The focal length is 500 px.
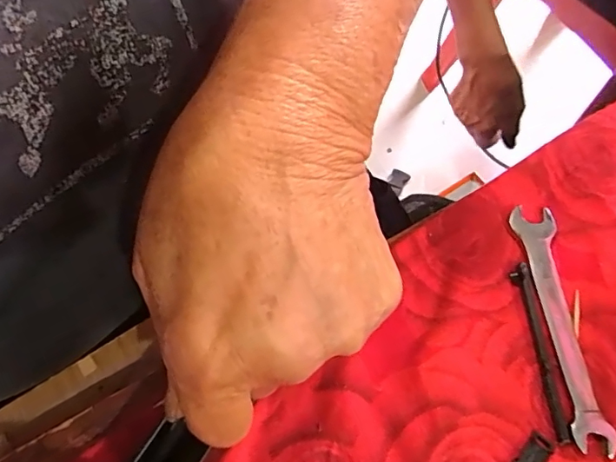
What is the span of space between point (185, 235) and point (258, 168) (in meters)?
0.028

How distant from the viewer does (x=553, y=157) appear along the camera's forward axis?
0.887 ft

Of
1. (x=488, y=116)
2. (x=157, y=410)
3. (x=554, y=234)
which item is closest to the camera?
(x=157, y=410)

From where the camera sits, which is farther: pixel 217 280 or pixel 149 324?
pixel 149 324

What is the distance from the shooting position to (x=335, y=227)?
0.152 metres

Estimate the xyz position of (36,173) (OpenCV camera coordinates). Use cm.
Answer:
(-9.8, -2.1, 17.6)

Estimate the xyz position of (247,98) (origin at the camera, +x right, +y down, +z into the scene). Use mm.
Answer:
(-17, -38, 140)

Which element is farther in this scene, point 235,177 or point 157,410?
point 157,410

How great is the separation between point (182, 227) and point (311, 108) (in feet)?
0.167

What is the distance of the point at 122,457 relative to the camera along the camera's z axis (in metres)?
0.215

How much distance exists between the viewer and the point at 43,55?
157 mm

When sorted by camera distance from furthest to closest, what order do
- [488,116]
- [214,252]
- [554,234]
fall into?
[488,116] → [554,234] → [214,252]

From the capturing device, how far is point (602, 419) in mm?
222

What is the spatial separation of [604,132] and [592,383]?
13.6 centimetres

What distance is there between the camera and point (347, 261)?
15.2cm

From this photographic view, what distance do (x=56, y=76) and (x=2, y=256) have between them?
7.0 centimetres

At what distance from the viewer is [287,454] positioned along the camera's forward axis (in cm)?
21.7

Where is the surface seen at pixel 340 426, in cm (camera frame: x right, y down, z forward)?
(1.4, 8.6, 22.0)

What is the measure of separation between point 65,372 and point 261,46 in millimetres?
198

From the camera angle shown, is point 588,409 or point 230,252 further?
point 588,409

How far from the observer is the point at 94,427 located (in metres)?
0.224

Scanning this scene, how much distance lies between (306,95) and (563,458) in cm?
19.2

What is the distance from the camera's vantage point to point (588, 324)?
0.239 m
